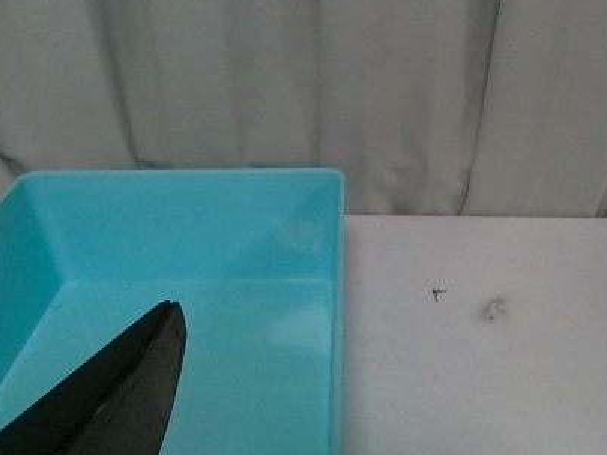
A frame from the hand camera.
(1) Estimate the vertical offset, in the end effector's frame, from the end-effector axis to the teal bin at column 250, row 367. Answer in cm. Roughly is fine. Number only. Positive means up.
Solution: -25
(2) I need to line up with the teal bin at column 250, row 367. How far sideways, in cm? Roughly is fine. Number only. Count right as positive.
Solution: -9
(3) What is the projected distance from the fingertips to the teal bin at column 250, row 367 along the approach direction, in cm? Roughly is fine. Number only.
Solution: 22
